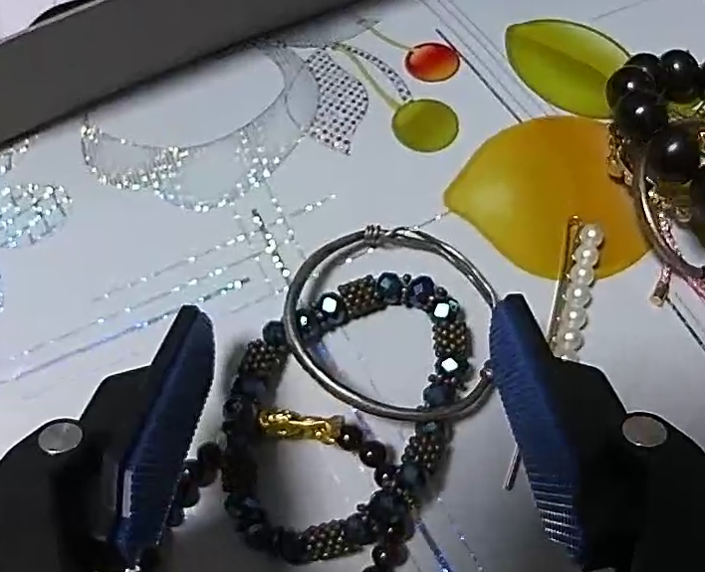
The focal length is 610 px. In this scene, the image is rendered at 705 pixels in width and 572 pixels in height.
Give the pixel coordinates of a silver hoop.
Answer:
(390,323)

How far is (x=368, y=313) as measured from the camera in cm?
14.4

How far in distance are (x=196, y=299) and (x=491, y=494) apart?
0.082m

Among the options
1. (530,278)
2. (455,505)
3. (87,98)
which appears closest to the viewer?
(455,505)

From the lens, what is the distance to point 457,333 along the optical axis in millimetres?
137

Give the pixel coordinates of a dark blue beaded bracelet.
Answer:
(451, 331)

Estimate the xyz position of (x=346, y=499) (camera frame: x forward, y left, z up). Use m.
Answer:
(0.125, 0.001, -0.046)

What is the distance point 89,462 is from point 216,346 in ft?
0.216

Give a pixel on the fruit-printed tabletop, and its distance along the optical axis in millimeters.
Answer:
(176, 204), 160 millimeters

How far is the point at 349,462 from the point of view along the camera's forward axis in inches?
5.07

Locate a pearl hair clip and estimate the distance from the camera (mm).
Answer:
(580, 293), 138 mm

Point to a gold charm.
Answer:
[301, 420]

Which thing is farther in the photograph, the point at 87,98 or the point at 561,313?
the point at 87,98

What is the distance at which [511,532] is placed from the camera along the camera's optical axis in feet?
0.392

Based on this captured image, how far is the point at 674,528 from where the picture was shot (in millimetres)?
63

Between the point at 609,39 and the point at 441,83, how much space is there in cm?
6.4

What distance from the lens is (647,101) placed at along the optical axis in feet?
0.456

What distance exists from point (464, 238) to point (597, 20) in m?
0.102

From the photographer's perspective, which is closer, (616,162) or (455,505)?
(455,505)

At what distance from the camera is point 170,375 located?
0.320 ft

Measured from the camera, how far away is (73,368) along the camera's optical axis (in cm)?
14.0

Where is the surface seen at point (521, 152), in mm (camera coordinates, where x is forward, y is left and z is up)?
(162, -47, 36)
